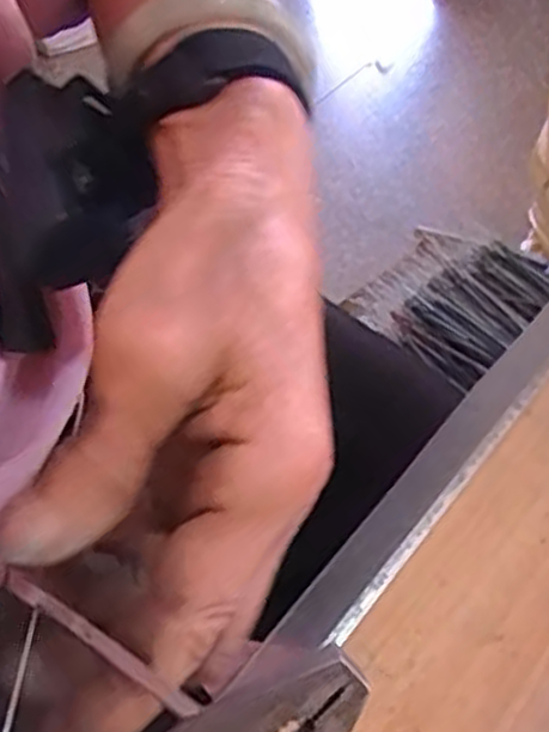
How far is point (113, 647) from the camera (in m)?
0.183
